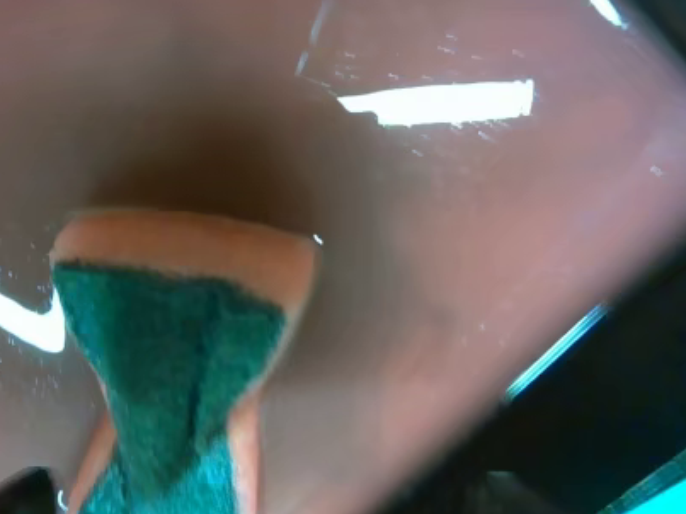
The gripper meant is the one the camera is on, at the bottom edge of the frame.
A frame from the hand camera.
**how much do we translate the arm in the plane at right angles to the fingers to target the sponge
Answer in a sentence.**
To point right at the sponge, I need to shift 0.014 meters to the left and 0.033 meters up.

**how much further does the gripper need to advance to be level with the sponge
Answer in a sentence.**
Ignoring sideways offset, the sponge is ahead of the fingertips along the gripper's pointing direction by 0.016 meters.

